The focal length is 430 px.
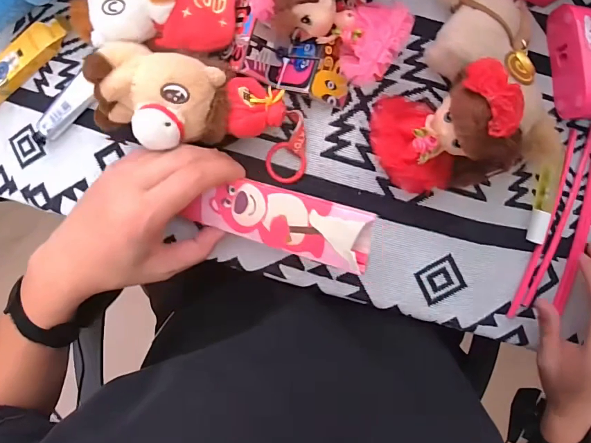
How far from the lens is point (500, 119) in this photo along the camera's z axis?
0.813 ft

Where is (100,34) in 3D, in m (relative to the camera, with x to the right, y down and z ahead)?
(-0.146, -0.146, 0.282)

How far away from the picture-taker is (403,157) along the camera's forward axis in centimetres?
31.8

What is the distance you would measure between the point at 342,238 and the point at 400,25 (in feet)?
0.510

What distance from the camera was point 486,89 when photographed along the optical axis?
24.5 cm

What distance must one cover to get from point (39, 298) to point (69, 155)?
0.475 feet

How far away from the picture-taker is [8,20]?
29.4 centimetres

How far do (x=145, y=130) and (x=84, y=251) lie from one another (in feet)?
0.319

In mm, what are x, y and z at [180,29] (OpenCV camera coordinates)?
(-84, -147, 295)

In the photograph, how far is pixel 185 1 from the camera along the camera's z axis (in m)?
0.284

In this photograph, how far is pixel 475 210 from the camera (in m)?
0.346

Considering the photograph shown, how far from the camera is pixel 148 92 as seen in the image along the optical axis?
274 mm

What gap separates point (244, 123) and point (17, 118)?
24.5cm

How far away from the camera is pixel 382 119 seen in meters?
0.330

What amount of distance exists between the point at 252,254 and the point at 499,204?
0.726 ft

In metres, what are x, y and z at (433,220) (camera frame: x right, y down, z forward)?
(0.118, 0.000, 0.350)

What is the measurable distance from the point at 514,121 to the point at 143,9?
0.904 feet

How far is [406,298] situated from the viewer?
35.9 cm
